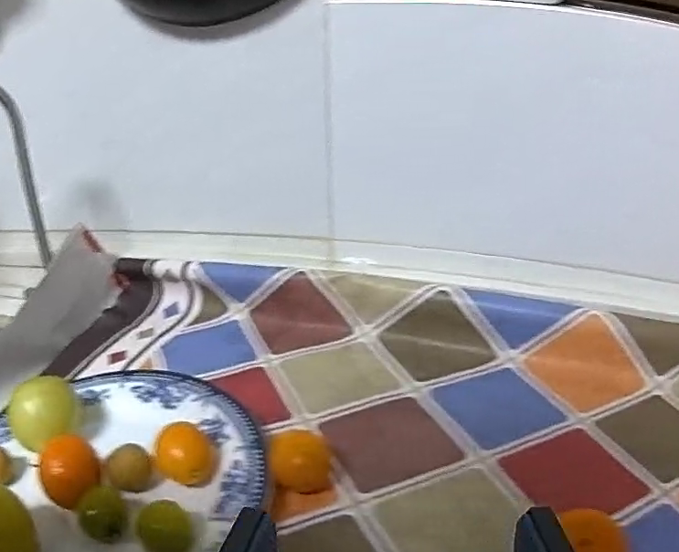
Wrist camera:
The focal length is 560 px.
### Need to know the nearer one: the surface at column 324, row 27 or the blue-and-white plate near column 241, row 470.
blue-and-white plate near column 241, row 470

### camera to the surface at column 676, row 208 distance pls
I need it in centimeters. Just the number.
34.8

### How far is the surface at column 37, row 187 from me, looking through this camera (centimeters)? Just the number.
53.0

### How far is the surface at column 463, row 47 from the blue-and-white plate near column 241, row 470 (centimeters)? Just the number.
30.1

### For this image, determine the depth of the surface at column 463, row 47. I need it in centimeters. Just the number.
35.6

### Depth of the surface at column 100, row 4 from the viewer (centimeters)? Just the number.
42.3

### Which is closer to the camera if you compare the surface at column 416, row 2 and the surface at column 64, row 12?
surface at column 416, row 2

